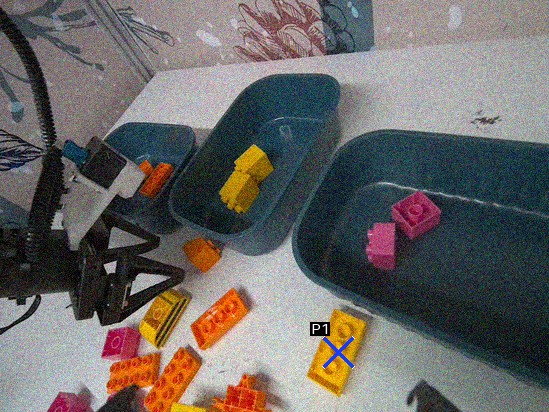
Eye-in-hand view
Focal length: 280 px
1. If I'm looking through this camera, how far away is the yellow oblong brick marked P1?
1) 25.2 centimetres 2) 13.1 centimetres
1
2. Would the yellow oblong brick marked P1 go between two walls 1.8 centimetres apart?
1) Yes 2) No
2
